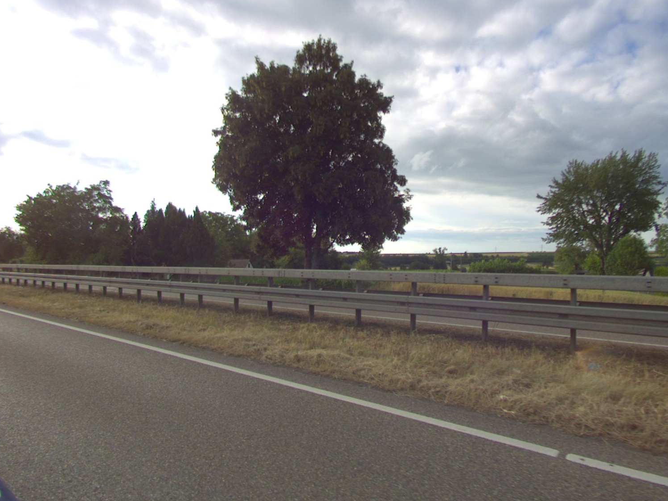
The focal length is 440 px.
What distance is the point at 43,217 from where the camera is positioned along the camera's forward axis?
5302 centimetres

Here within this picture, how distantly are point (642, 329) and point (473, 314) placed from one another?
2222 mm

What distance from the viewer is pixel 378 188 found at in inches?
880

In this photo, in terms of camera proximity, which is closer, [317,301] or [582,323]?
[582,323]

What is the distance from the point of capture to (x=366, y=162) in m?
23.8

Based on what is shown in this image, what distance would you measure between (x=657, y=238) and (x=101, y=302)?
223 ft

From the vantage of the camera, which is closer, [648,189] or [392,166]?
[392,166]

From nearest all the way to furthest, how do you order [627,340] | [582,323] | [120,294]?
1. [582,323]
2. [627,340]
3. [120,294]

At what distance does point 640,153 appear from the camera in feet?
162

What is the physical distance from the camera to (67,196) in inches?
1938

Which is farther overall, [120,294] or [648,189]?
[648,189]

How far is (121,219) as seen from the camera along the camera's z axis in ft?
169

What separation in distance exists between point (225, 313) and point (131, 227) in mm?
45541

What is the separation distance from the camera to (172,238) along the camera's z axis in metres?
48.0

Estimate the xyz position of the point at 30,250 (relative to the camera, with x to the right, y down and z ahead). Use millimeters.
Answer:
(-41999, -54, 60924)

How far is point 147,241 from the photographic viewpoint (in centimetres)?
5382

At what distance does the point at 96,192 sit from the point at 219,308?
46.8 meters

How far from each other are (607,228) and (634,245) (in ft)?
31.3

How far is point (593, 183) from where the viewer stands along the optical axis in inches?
2003

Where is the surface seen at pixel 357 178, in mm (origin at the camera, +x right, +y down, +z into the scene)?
(1199, -3627, 22941)

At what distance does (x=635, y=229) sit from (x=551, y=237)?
30.1 feet

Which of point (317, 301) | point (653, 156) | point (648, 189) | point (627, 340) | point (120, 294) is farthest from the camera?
point (653, 156)

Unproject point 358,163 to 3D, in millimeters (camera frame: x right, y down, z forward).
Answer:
(1493, -5214, 27532)
